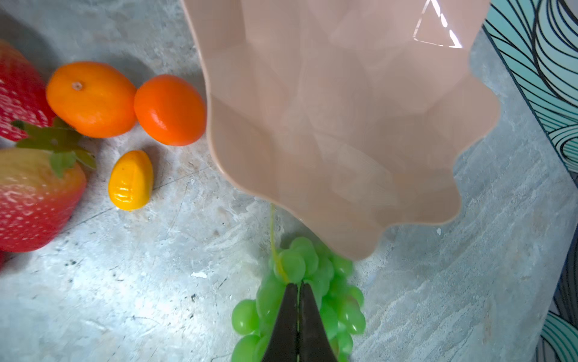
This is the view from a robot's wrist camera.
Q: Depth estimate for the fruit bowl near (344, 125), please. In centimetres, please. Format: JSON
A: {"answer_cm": 19.9}
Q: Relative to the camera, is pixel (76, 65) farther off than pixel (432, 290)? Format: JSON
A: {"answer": false}
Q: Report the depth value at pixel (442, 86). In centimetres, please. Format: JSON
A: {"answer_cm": 19.6}
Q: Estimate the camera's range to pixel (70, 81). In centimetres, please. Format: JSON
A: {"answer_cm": 11.1}
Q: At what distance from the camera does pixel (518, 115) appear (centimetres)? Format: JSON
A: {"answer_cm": 31.1}
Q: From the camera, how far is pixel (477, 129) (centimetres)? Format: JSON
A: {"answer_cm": 18.1}
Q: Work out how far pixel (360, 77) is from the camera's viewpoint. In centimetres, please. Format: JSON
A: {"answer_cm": 20.6}
